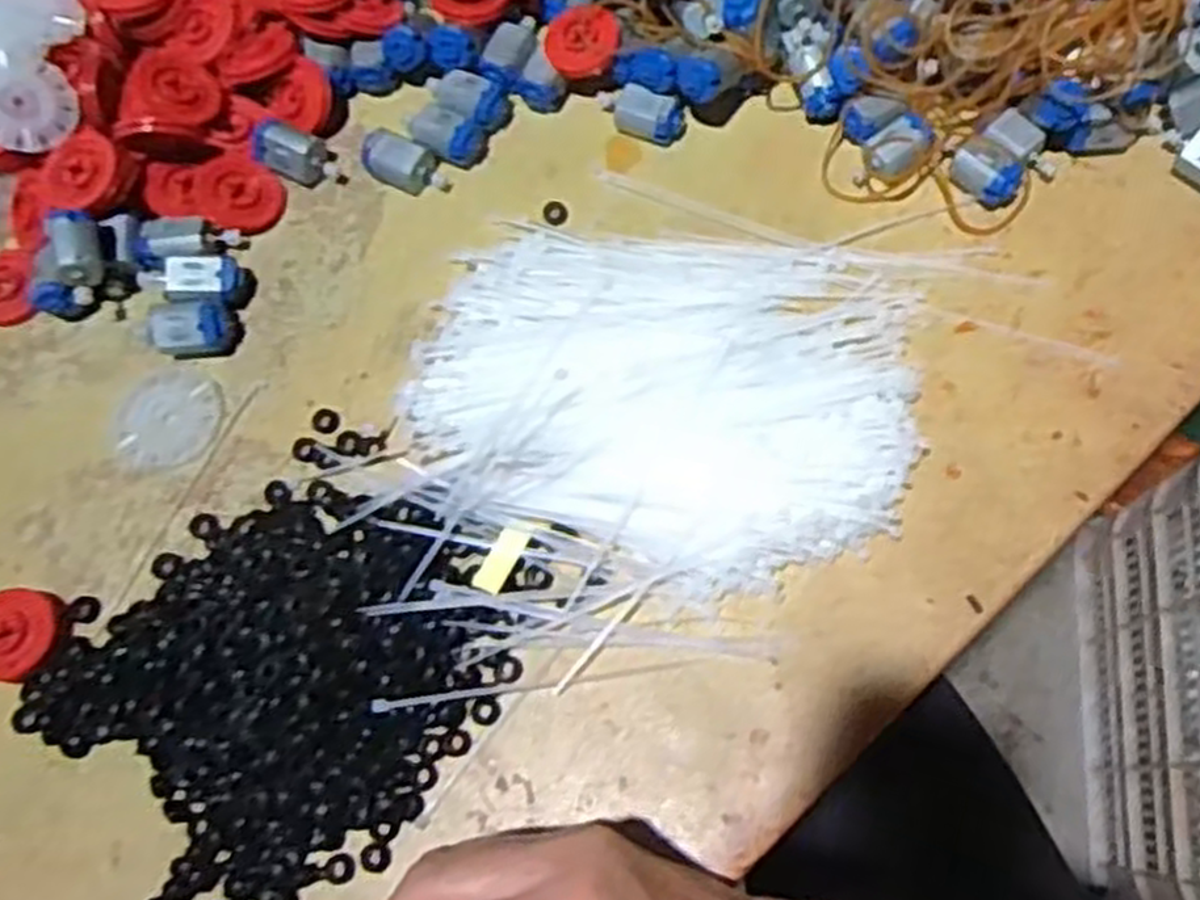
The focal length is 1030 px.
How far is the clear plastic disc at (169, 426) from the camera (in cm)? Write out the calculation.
Edge pixels: (115, 420), (223, 420)
Actual span ≈ 4.2 cm
Span in pixels = 223 − 115 = 108 px
Distance from the camera = focal length × actual span ÷ span in pixels = 1030 × 4.2 ÷ 108 = 40.1 cm
